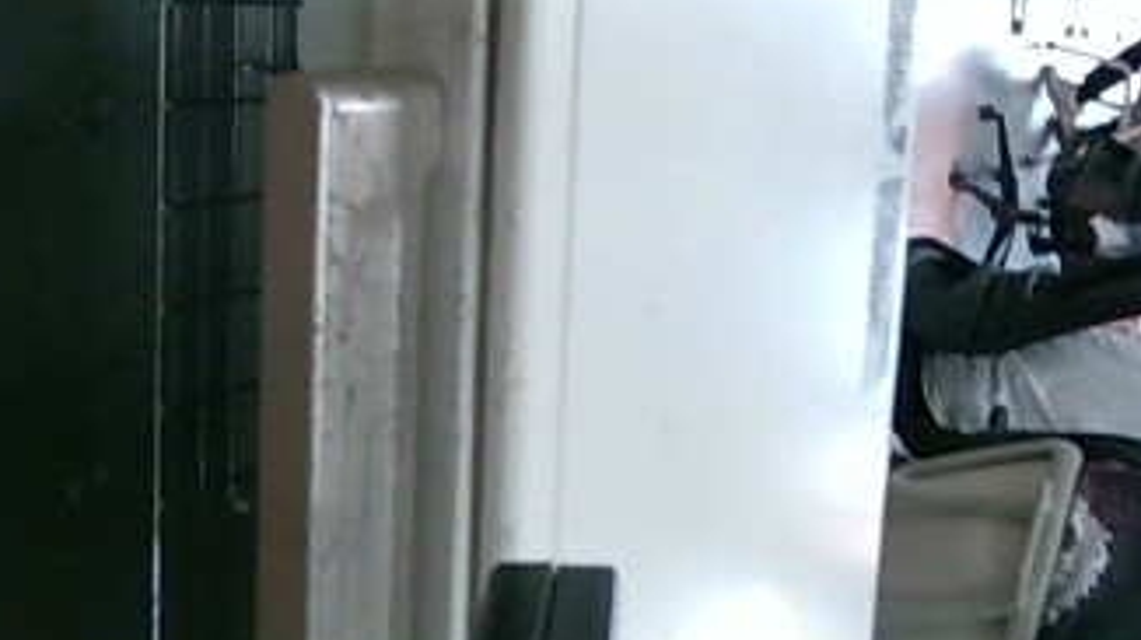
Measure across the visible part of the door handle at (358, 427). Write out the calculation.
Real size ≈ 2.4 cm
Edge pixels: (260, 423), (414, 430)
Size in pixels = √((414 − 260)² + (430 − 423)²) = 154 px
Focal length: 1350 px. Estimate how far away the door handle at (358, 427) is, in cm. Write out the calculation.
Depth = focal length × real size / size in pixels = 1350 × 2.4 / 154 = 21.0 cm
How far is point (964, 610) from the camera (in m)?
1.42
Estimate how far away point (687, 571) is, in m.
0.27
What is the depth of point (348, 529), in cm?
19.9
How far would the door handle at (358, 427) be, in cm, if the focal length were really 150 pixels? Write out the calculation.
Depth = focal length × real size / size in pixels = 150 × 2.4 / 154 = 2.3 cm
